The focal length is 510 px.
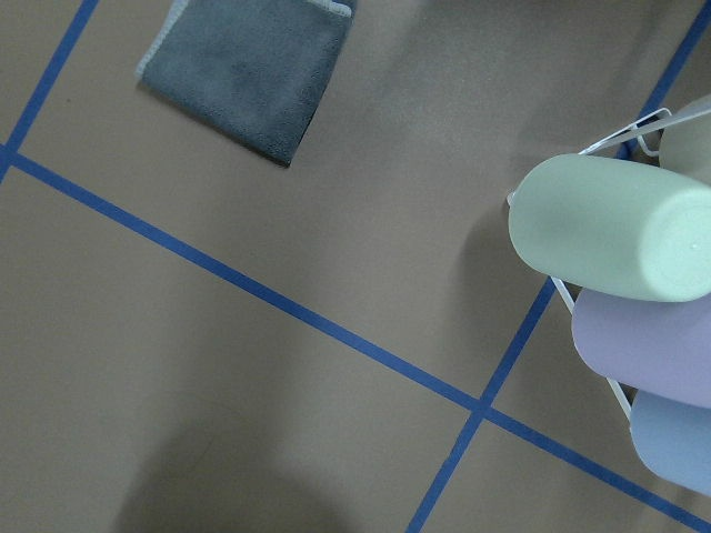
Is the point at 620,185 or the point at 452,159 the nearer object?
the point at 620,185

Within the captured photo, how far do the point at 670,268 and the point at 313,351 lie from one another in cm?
24.1

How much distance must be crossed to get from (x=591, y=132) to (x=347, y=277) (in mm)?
212

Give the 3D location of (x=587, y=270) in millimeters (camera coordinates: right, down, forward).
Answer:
(118, 3, 264)

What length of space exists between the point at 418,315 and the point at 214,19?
260 mm

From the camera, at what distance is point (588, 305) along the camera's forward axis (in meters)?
0.31

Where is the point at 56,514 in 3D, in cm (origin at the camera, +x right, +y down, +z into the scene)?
(-22.7, 18.9, 38.6)

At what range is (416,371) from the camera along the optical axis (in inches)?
15.25

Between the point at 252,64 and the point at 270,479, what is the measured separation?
0.31 metres

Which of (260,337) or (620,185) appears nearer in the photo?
(620,185)

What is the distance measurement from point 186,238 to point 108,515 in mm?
219

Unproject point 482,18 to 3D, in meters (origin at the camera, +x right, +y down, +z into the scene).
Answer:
(0.093, -0.182, 0.378)

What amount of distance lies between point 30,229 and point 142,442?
0.587 ft

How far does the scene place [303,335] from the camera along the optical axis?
1.262 feet

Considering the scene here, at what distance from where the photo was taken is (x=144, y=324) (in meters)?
0.38

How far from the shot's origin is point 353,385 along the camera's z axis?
38.7 cm

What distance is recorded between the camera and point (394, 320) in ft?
1.26

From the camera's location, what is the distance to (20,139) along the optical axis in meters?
0.38

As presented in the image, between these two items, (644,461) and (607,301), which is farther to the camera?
(644,461)

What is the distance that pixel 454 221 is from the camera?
0.38m

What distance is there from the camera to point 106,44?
0.37 metres

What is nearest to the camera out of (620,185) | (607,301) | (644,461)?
(620,185)

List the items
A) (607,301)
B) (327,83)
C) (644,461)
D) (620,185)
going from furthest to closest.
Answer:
(327,83)
(644,461)
(607,301)
(620,185)
